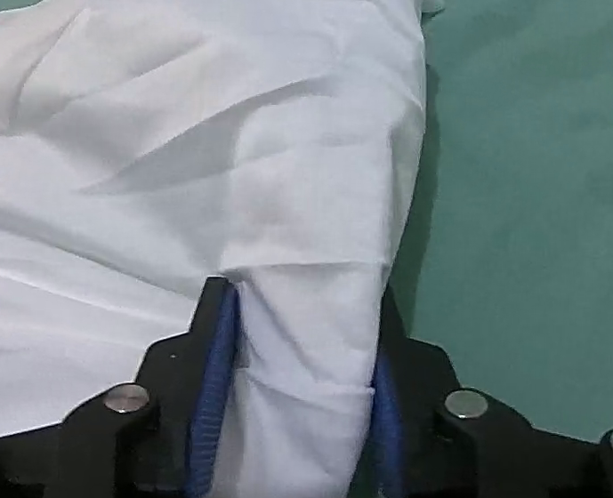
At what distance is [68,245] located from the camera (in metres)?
0.155

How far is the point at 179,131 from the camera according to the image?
13.4 cm

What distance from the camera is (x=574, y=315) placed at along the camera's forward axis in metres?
0.123

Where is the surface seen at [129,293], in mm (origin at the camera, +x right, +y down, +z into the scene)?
(-49, 13, 148)

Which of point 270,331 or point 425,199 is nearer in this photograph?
point 270,331

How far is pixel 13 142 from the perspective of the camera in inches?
6.53

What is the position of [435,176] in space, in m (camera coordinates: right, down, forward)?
(0.036, -0.020, 0.150)

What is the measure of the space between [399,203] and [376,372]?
4.1 cm

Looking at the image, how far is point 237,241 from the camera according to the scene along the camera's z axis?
123 mm

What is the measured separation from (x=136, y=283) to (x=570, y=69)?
144mm

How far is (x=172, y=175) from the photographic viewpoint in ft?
0.453

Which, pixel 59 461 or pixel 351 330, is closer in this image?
pixel 59 461

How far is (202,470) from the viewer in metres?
0.077

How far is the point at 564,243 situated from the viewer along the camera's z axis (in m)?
0.130

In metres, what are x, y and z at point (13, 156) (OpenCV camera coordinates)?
(-0.098, -0.028, 0.164)

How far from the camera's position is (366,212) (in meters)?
0.116

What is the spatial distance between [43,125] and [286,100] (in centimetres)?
8.6

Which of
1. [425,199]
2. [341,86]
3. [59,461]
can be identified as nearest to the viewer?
[59,461]

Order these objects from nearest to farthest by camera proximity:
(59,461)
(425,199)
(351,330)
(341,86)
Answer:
(59,461) < (351,330) < (341,86) < (425,199)

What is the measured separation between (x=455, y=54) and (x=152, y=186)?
0.104m

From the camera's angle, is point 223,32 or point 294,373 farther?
point 223,32

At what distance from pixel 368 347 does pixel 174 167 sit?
0.225 ft

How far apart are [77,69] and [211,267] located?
0.074 metres
